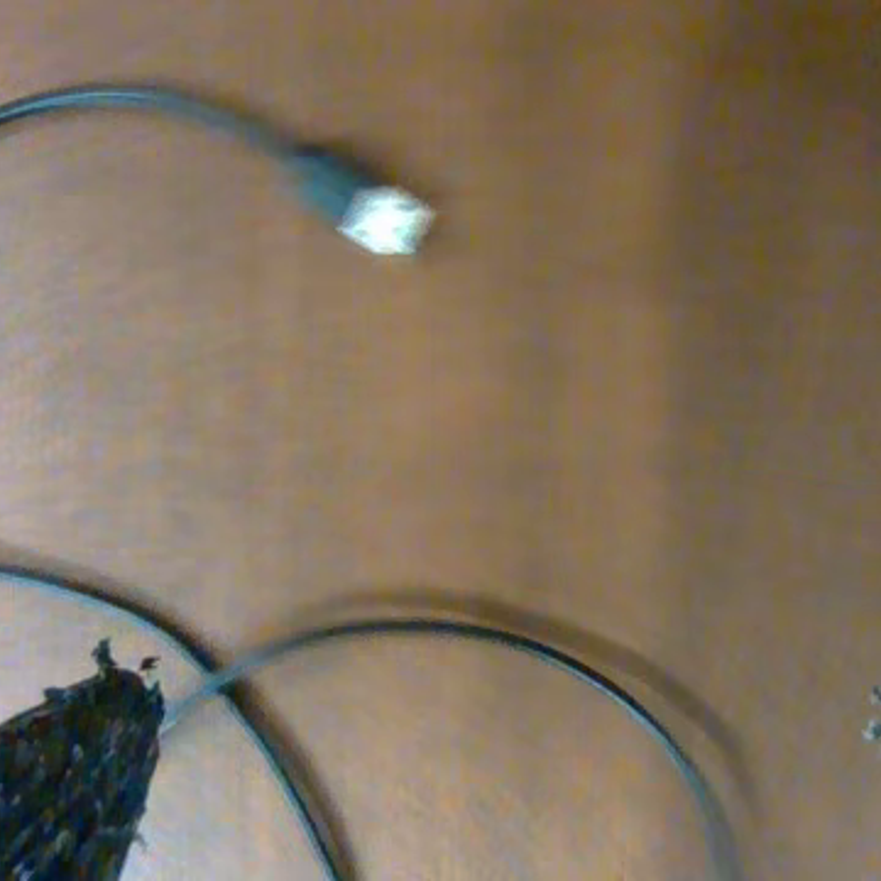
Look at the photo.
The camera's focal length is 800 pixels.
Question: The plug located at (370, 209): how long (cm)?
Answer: 3.5 cm

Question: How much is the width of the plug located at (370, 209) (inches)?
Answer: 0.6 in

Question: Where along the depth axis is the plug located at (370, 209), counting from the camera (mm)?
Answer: 202 mm

